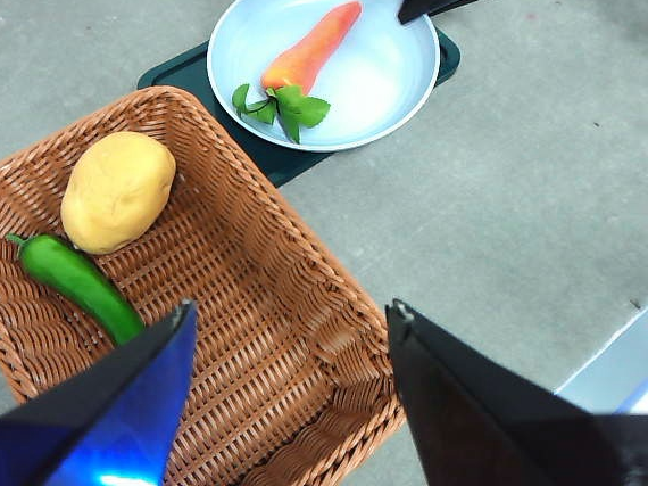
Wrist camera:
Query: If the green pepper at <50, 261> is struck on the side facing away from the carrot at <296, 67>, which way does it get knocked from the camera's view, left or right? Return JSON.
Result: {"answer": "right"}
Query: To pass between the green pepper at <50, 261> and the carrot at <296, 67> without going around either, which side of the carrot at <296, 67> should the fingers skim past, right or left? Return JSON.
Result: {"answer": "left"}
